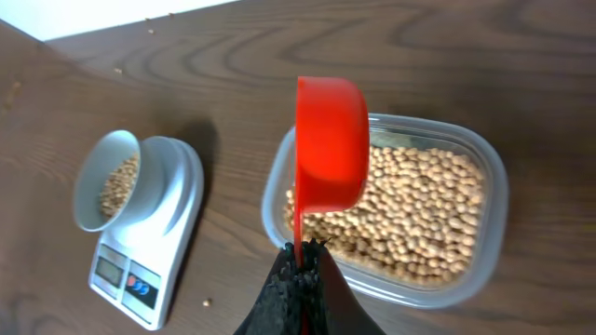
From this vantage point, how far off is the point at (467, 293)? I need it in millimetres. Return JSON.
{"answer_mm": 166}
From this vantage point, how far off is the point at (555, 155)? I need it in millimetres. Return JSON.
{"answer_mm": 222}
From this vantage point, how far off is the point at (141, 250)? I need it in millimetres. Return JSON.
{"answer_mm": 370}
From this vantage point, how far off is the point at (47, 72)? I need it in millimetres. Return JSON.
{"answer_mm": 776}
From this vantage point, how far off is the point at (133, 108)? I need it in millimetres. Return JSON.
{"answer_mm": 522}
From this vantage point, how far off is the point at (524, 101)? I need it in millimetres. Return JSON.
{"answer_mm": 242}
